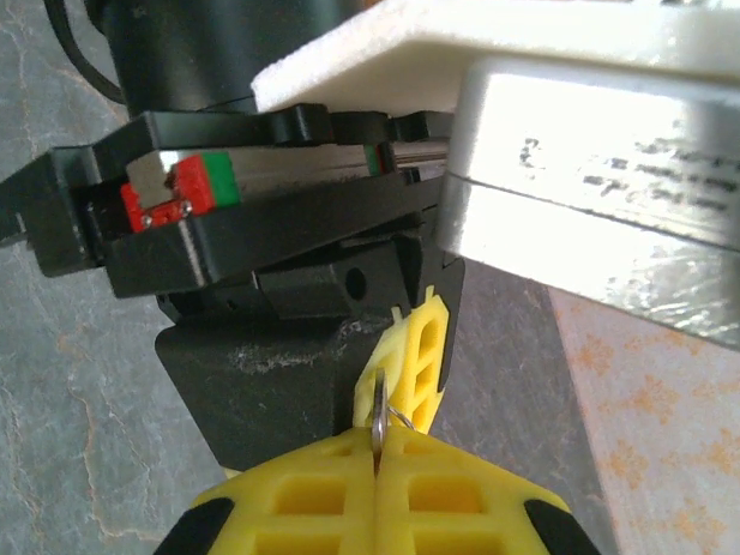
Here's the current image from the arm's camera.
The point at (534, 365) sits 63.1 cm from the camera.
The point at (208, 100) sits 8.4 cm from the camera.
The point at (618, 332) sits 63.1 cm from the camera.
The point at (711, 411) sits 53.3 cm from the camera.
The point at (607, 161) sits 4.5 cm from the camera.
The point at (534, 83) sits 4.6 cm from the camera.
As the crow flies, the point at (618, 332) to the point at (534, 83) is 67.4 cm.
